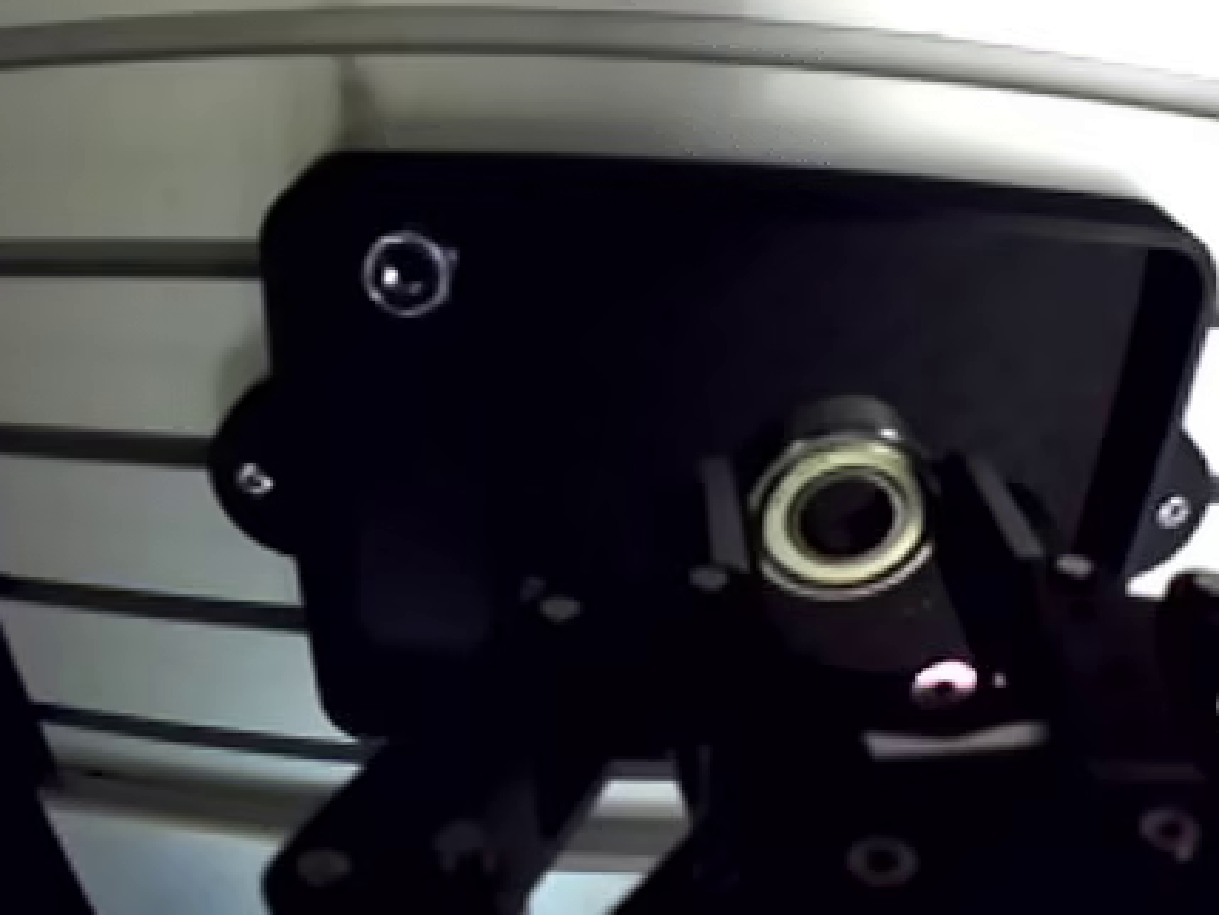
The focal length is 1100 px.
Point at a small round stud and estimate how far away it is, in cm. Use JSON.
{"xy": [410, 274], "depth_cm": 21.3}
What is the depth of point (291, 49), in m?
0.208
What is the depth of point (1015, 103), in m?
0.213
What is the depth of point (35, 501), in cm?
25.5
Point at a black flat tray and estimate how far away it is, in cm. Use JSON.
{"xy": [589, 359], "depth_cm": 22.5}
